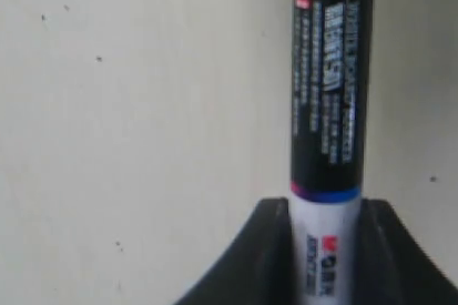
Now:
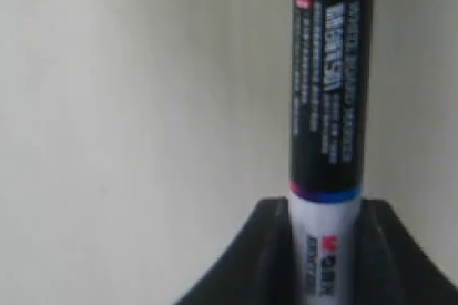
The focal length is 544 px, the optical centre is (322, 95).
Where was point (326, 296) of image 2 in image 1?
moved
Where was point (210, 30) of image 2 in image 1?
out of view
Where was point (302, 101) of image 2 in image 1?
moved
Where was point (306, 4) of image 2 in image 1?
moved
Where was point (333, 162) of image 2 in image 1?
moved
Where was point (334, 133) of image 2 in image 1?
moved
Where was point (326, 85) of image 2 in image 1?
moved
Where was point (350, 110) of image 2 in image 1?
moved
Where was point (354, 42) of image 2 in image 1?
moved
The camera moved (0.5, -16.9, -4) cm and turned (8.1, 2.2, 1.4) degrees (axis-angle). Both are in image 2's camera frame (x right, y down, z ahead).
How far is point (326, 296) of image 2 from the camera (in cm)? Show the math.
Match in image 1: it moved, so can't triangulate
Depth by eye ≈ 10.6 cm
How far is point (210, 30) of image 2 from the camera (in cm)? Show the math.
Match in image 1: out of view, so can't triangulate
Depth by eye ≈ 14.2 cm
